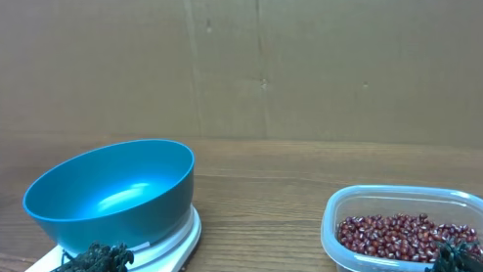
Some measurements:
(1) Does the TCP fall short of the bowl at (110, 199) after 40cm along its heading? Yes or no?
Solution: No.
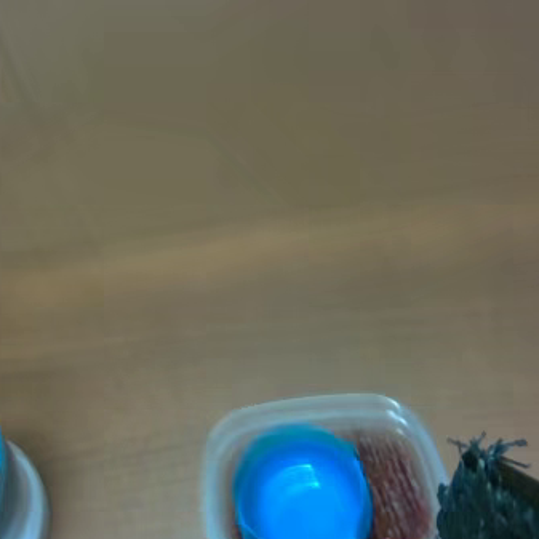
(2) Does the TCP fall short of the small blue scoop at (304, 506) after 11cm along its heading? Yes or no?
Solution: Yes.
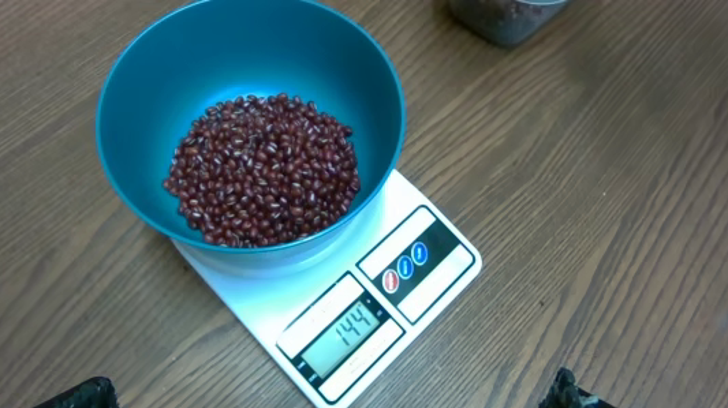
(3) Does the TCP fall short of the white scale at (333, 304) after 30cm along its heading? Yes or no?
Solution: No.
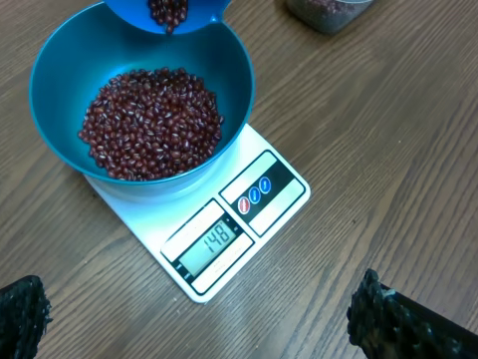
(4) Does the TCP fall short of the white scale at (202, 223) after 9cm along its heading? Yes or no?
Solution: Yes.
